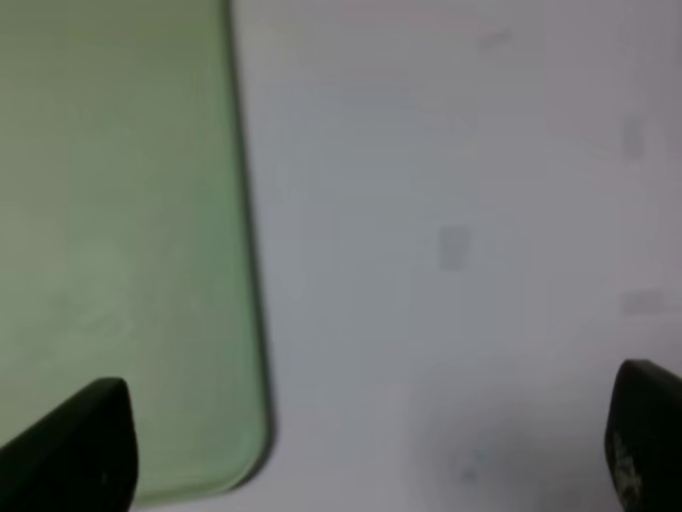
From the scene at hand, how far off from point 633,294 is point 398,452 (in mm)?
169

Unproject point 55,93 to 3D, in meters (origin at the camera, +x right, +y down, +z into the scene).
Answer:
(-0.173, -0.097, 0.400)

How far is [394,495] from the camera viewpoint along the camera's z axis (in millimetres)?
369

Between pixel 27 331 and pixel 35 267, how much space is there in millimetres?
37

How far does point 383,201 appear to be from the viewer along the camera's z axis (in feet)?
1.298

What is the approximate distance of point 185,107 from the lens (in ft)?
1.312

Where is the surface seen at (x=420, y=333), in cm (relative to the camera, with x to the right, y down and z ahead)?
(4.8, 4.8, 38.3)

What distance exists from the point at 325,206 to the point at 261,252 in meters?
0.048

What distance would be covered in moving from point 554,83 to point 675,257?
0.129 m

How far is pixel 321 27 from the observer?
414 mm

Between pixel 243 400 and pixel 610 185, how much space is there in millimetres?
256

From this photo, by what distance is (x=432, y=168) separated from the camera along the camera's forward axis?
400 mm

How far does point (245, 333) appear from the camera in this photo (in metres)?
0.378

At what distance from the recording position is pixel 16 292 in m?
0.380

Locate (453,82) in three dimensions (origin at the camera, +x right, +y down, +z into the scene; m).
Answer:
(0.071, -0.107, 0.409)

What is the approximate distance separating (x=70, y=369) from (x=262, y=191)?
151mm

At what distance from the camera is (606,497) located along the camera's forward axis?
371 millimetres

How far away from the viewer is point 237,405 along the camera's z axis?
1.219ft
